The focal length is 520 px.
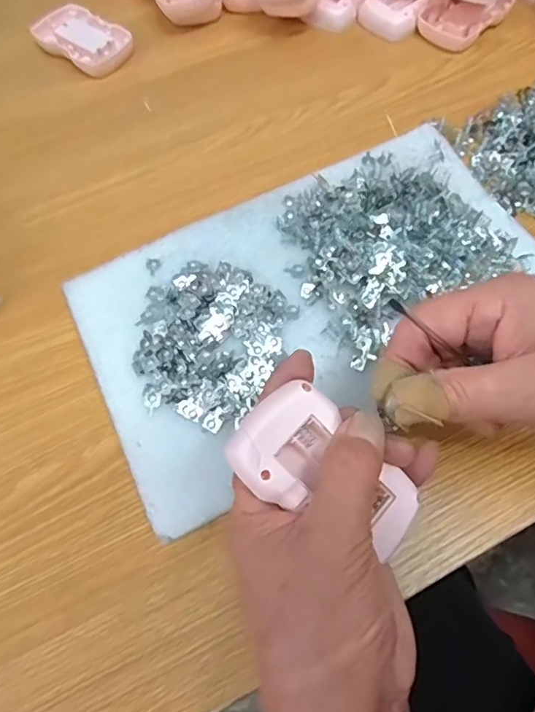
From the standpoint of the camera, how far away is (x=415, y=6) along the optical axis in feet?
1.523

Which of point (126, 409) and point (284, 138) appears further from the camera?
point (284, 138)

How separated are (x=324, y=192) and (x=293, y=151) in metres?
0.064

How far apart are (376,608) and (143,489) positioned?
0.490 feet

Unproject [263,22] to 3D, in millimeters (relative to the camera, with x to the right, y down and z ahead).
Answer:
(-4, -323, 483)

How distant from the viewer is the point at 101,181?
16.01 inches

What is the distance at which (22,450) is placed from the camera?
1.044ft

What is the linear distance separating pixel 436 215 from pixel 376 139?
0.105 meters

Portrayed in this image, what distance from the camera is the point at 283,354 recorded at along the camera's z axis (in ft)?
1.071

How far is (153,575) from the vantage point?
0.288 metres

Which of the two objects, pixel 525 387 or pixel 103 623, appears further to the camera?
pixel 103 623

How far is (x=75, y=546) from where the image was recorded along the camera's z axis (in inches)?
11.73

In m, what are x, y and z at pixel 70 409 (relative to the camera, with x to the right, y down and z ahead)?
(-0.122, 0.032, 0.325)

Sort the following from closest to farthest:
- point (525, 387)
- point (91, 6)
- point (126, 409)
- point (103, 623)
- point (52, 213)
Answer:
point (525, 387) → point (103, 623) → point (126, 409) → point (52, 213) → point (91, 6)

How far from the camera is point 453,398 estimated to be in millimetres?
214

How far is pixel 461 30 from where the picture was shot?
0.454 m

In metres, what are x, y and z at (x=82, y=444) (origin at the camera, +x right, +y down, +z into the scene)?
(-0.111, 0.053, 0.317)

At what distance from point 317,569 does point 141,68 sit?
449mm

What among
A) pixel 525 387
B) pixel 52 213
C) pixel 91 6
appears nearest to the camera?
pixel 525 387

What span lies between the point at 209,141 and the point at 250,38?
137mm

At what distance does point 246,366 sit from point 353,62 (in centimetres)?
32.5

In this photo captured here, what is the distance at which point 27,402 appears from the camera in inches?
13.04
